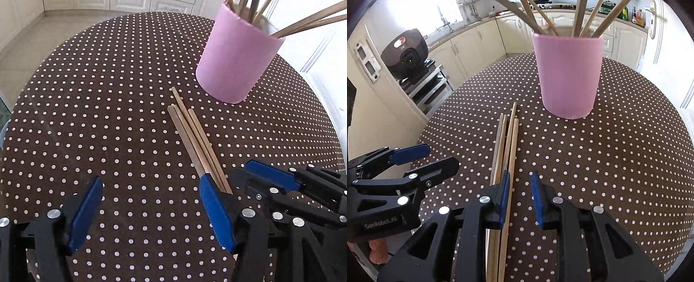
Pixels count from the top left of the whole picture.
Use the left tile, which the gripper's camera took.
**Question:** Determine whether the pink cup near (237, 56) is positioned farther from the camera than pixel (126, 47). (Y/N)
**Answer:** N

**Question:** the depth at pixel (259, 105)? Use meters. Just the number.
**Answer:** 0.233

**Question:** Give me the direct distance from the brown polka-dot bench near (90, 125) to the pink cup near (237, 56). Use meters. Just the number.
**Answer:** 0.158

**Question:** For this image, is the brown polka-dot bench near (90, 125) less than 0.4 m away from the camera? (Y/N)
**Answer:** Y

**Question:** What's the z-distance of pixel (255, 80) from the camera? Use meters. Just the number.
**Answer:** 0.194

